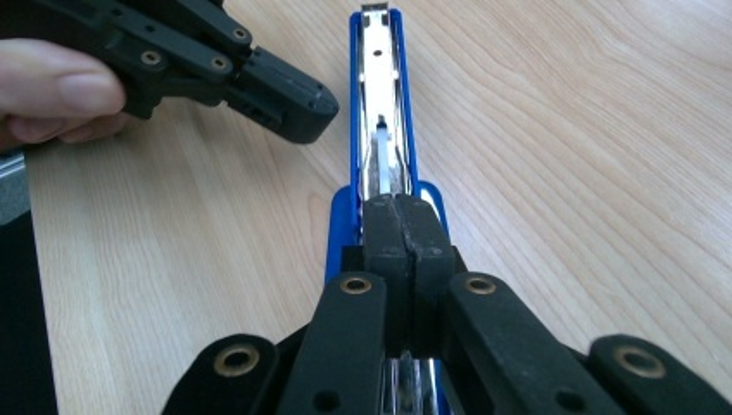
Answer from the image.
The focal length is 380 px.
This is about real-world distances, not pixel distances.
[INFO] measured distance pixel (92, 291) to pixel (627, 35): 30.6cm
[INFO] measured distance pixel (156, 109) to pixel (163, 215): 7.3cm
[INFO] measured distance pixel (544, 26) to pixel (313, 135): 16.1cm
